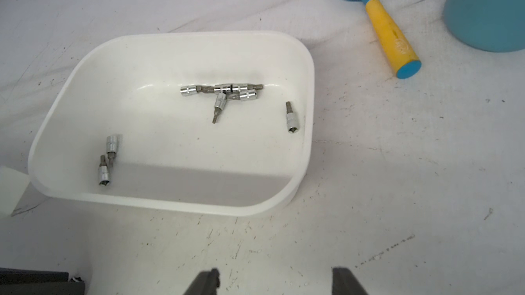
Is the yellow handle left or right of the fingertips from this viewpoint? right
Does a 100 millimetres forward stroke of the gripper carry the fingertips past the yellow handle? no
